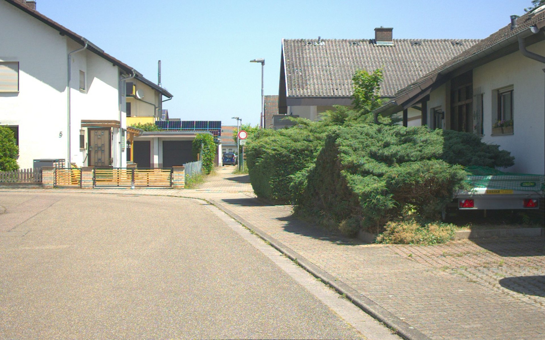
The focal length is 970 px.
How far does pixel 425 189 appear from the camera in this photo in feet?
51.1

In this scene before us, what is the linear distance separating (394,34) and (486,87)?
86.9 ft

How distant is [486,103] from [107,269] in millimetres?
12864

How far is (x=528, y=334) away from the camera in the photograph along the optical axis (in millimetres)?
8148

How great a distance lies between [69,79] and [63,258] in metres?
29.8

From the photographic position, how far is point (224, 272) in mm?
12472

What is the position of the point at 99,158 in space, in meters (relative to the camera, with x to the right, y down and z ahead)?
(-8.44, -0.41, 48.00)

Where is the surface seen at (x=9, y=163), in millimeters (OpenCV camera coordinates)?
(-10770, -106, 40074)

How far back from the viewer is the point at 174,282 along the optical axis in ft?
37.8

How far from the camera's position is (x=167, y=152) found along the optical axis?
63.9 m

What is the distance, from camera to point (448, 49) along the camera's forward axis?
48814 millimetres

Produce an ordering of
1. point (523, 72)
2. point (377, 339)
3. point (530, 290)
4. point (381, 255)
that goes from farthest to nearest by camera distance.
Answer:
point (523, 72) → point (381, 255) → point (530, 290) → point (377, 339)

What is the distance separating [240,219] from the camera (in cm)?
2238

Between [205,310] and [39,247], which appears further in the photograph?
[39,247]

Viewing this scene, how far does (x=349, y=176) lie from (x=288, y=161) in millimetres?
9695

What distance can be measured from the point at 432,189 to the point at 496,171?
239cm

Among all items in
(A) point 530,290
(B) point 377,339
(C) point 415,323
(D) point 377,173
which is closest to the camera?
(B) point 377,339

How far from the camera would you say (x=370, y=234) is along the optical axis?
16434 millimetres

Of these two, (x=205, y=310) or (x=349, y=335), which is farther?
(x=205, y=310)

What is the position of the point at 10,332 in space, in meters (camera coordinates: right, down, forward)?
(-2.22, 1.41, 8.32)

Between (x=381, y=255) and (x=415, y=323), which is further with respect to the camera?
(x=381, y=255)

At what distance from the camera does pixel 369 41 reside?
162ft

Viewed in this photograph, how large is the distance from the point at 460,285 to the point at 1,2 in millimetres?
35631
